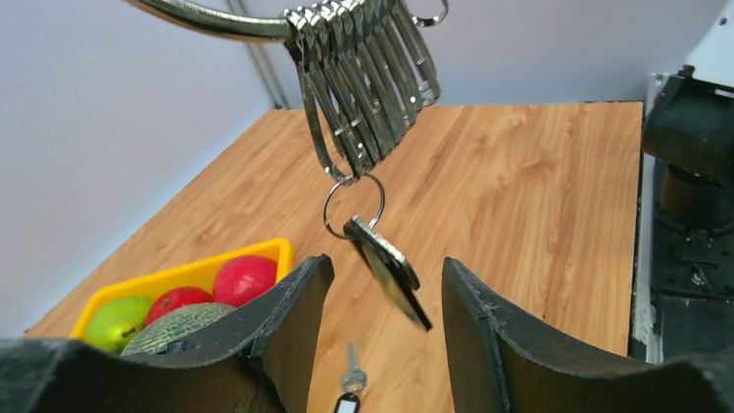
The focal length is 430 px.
> distance left right from fingers to the yellow plastic tray at (x=194, y=274)? [metres] No need to be exact.
0.21 to the left
> depth from camera for the yellow plastic tray at (x=194, y=274)
[metres] No need to be exact.
0.48
